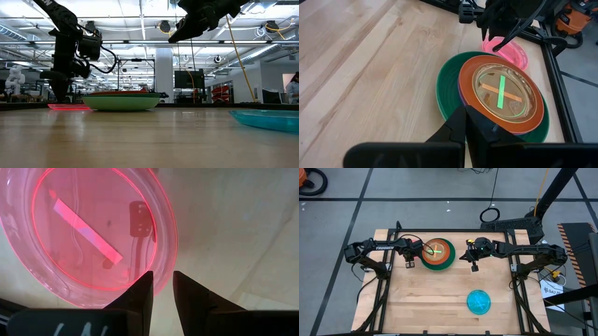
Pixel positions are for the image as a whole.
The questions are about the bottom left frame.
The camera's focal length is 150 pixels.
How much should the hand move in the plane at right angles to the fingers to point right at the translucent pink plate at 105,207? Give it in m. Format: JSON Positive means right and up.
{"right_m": -0.048, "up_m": 0.048}
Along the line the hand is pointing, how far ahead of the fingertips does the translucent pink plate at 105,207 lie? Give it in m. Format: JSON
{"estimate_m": 0.034}
